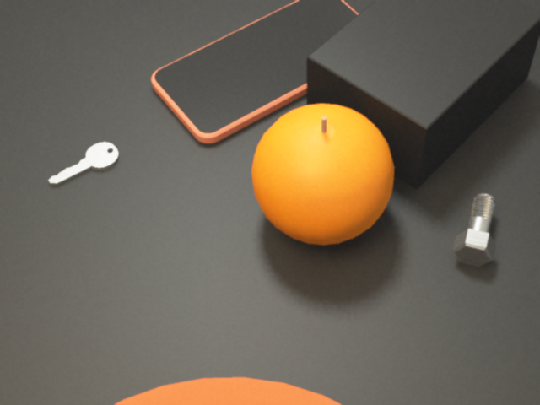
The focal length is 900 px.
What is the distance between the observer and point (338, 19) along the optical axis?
588 mm

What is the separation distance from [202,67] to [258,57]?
0.119ft

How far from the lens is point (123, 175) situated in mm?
527

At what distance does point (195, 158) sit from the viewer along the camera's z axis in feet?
1.750

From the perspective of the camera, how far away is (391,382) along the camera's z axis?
1.458 feet

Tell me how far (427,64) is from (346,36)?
0.050 metres

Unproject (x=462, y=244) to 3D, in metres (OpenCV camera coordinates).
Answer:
(0.101, 0.022, 0.472)

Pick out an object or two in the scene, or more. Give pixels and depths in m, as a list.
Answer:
- key [92,160]: 0.530 m
- box [426,72]: 0.494 m
- phone [249,69]: 0.564 m
- bolt [477,234]: 0.473 m

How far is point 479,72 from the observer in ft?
1.618

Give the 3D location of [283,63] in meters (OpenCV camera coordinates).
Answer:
(0.008, -0.087, 0.566)

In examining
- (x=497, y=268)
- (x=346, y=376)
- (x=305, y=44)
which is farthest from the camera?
(x=305, y=44)

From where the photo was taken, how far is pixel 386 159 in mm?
461

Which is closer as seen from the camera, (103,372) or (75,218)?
(103,372)

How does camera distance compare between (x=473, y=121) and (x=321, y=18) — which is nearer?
(x=473, y=121)

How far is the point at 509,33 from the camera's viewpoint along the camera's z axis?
0.511m

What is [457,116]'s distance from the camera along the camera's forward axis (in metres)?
0.498

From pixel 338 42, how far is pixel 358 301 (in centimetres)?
14.8

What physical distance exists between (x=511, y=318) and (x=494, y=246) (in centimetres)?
3.9
